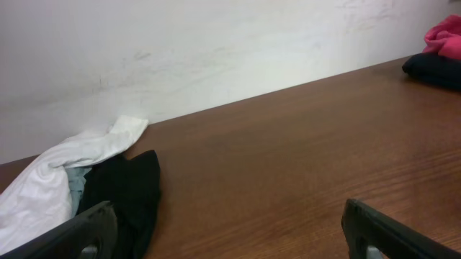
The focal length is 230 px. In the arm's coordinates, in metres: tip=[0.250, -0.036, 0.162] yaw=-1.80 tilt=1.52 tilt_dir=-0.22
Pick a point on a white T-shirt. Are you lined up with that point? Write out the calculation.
White T-shirt: at (65, 162)
Going straight down, the gripper lands: below the picture
Offset right in the picture ≈ -0.319 m
Offset up in the picture ≈ 0.261 m
Picture right, in the arm's axes = (cos(yaw), sin(yaw)) = (cos(-1.80), sin(-1.80)) = (-0.227, -0.974)
Picture up, in the arm's axes = (-sin(yaw), cos(yaw)) = (0.974, -0.227)
Move = offset right × picture right + offset up × picture up = -0.319 × (-0.227, -0.974) + 0.261 × (0.974, -0.227) = (0.327, 0.251) m
Goal = tip + move = (0.250, -0.036) + (0.327, 0.251) = (0.577, 0.215) m
Distance to move = √(0.327² + 0.251²) = 0.412 m
Lined up (within 0.02 m)? 0.412 ≥ 0.02, so no
